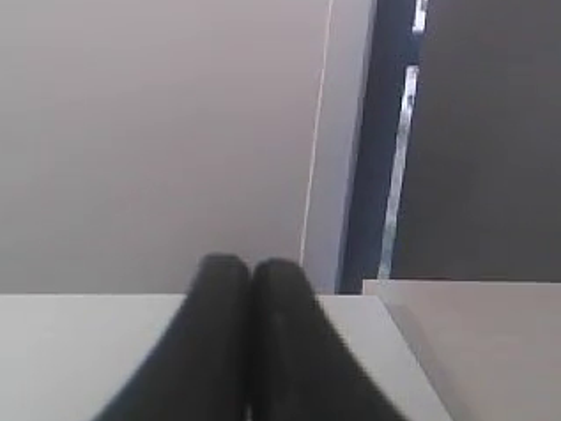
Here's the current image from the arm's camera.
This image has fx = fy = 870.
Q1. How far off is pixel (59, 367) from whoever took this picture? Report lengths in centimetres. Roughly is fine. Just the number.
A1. 63

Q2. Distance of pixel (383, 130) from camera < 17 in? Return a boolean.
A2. False

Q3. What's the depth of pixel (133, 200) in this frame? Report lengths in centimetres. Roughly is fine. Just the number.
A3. 98

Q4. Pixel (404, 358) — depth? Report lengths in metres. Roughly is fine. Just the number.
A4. 0.68

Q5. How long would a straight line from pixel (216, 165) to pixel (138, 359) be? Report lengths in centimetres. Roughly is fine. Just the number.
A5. 37

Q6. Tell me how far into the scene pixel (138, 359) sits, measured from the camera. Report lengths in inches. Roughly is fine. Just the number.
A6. 25

